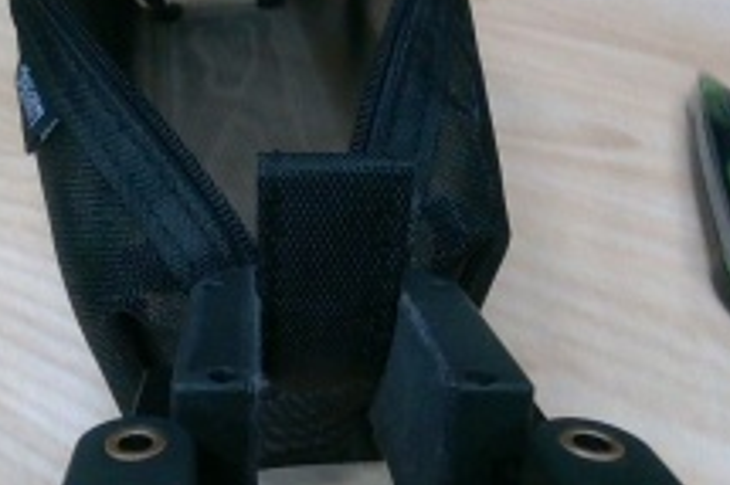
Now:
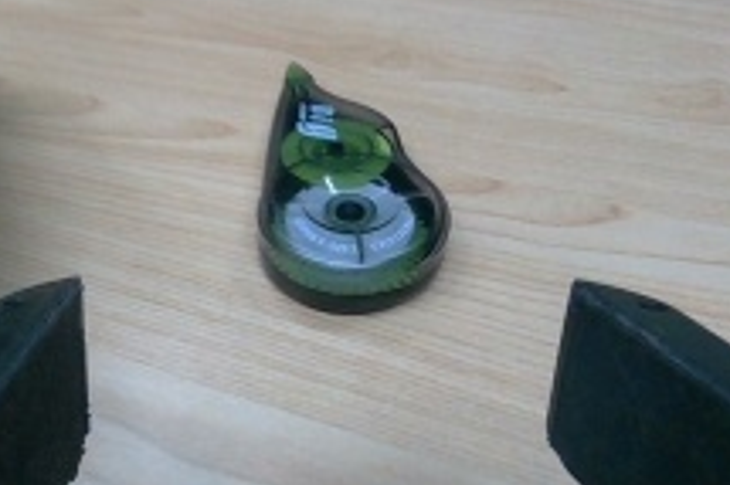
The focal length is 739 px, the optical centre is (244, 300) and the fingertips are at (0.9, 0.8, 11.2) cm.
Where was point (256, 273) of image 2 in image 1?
[712, 306]
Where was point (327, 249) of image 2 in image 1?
out of view
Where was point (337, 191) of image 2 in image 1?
out of view
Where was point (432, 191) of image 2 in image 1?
out of view
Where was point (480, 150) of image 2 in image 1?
out of view
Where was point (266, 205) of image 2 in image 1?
[729, 234]
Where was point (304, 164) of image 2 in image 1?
out of view
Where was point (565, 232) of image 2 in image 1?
out of view
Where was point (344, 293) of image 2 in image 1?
out of view
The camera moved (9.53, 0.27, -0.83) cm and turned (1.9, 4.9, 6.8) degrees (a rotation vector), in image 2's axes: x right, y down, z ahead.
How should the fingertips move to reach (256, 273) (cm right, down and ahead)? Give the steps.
Match in image 1: (712, 306)
Lens distortion: small
Without the rotation = (712, 306) rotated by (-1.9, -4.9, -6.8) degrees = (627, 280)
Parallax in x = 627 - 256 = 371 px
Pixels from centre = 627 - 244 = 383 px
Depth = (focal length * move right - pixels from centre * move ahead) / parallax = (739 * 9.53 - 383 * (-0.83)) / 371 = (7042.67 - (-317.89)) / 371 = 7360.56 / 371 = 19.8 cm
Right of the camera = (x - centre x) * depth / focal length = (256 - 244) * 19.8 / 739 = 0.3 cm
Down from the camera = (y - centre y) * depth / focal length = (273 - 300) * 19.8 / 739 = -0.7 cm
From the fingertips = (right, down, depth) - fingertips = (0.3, -0.7, 19.8) - (0.9, 0.8, 11.2) = (-0.6, -1.5, 8.6) cm
Between the fingers? no
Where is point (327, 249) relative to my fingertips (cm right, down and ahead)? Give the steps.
Match in image 1: out of view, so can't triangulate
Estimated depth ≈ 18.1 cm
Right of the camera = (x - centre x) * depth / focal length = (327 - 244) * 18.1 / 739 = 2.0 cm
Down from the camera = (y - centre y) * depth / focal length = (249 - 300) * 18.1 / 739 = -1.2 cm
From the fingertips = (right, down, depth) - fingertips = (2.0, -1.2, 18.1) - (0.9, 0.8, 11.2) = (1.1, -2.0, 6.9) cm
Between the fingers? no
